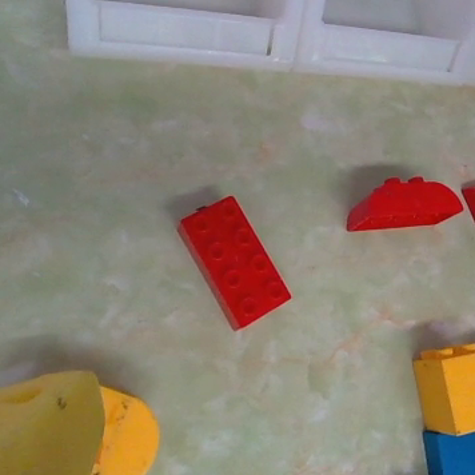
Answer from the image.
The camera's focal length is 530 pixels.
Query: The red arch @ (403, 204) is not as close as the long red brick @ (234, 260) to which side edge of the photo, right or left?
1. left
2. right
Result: 1
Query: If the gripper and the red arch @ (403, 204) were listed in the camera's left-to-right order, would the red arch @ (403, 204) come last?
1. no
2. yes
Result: 2
